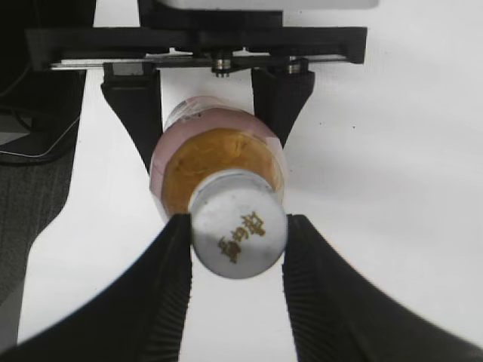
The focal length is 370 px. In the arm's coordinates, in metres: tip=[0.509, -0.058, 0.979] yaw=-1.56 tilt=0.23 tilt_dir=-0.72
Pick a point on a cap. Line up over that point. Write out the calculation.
Cap: at (238, 236)
Going straight down, the gripper lands at: (239, 244)
Gap right in the picture ≈ -0.004 m
Gap up in the picture ≈ 0.010 m
Picture right, in the arm's axes = (cos(yaw), sin(yaw)) = (cos(-1.56), sin(-1.56)) = (0.011, -1.000)
Picture up, in the arm's axes = (-sin(yaw), cos(yaw)) = (1.000, 0.011)
Move = gap right × picture right + gap up × picture up = -0.004 × (0.011, -1.000) + 0.010 × (1.000, 0.011) = (0.010, 0.004) m
Target = tip + move = (0.509, -0.058) + (0.010, 0.004) = (0.519, -0.054) m
Distance to move = √(0.010² + 0.004²) = 0.011 m
Lined up to begin with (within 0.02 m)? 0.011 < 0.02, so yes
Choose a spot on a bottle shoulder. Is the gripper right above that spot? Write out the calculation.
Bottle shoulder: at (219, 161)
Going straight down, the gripper lands at: (239, 244)
Gap right in the picture ≈ -0.004 m
Gap up in the picture ≈ 0.023 m
Picture right, in the arm's axes = (cos(yaw), sin(yaw)) = (cos(-1.56), sin(-1.56)) = (0.011, -1.000)
Picture up, in the arm's axes = (-sin(yaw), cos(yaw)) = (1.000, 0.011)
Move = gap right × picture right + gap up × picture up = -0.004 × (0.011, -1.000) + 0.023 × (1.000, 0.011) = (0.023, 0.004) m
Target = tip + move = (0.509, -0.058) + (0.023, 0.004) = (0.532, -0.054) m
Distance to move = √(0.023² + 0.004²) = 0.023 m
Lined up (within 0.02 m)? 0.023 ≥ 0.02, so no
